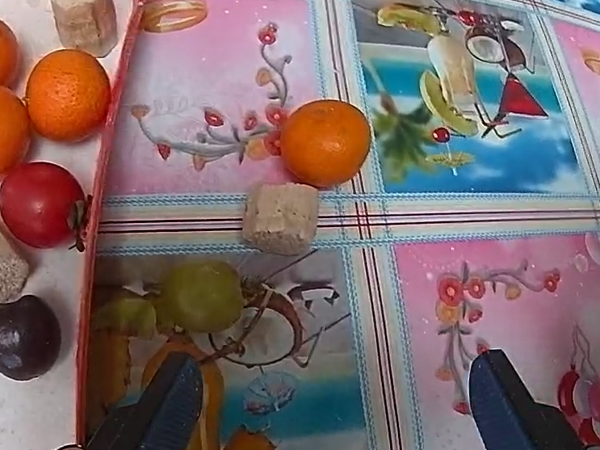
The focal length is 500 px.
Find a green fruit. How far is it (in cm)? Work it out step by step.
Pixel: (202, 295)
Edges: (159, 296), (243, 296)
Size in pixels = 243 - 159 = 84 px
Physical size: about 2.8 cm
Distance from the camera = focal length * physical size / size in pixels = 500 * 2.8 / 84 = 16.7 cm
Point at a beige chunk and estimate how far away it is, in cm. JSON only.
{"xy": [280, 216], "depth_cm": 17.1}
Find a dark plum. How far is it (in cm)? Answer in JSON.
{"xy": [18, 336], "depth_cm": 12.9}
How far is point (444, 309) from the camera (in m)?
0.201
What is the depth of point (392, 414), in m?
0.180
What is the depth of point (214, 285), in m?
0.158
